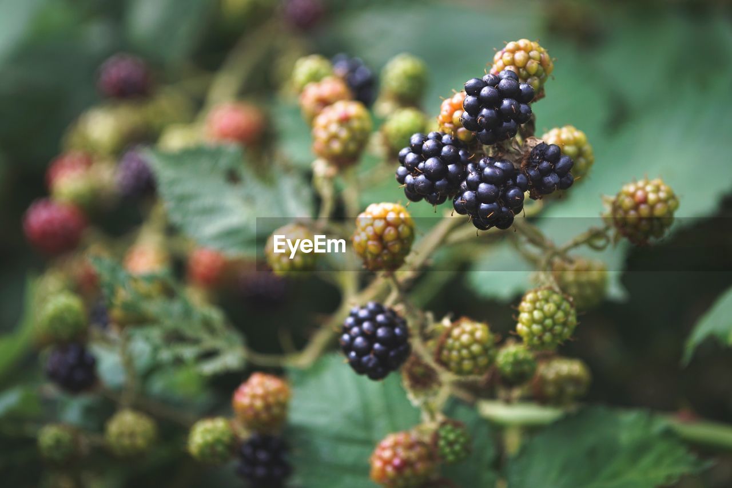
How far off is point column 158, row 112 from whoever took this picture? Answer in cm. 39.7 centimeters
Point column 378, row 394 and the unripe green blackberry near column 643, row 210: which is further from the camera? point column 378, row 394
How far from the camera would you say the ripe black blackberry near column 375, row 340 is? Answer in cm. 23.7 centimeters
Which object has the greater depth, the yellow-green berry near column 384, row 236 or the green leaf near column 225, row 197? the green leaf
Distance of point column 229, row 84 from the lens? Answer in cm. 40.5 centimeters
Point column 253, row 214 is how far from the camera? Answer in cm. 30.6 centimeters
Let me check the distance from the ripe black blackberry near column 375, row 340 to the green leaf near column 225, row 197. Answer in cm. 8.9 centimeters
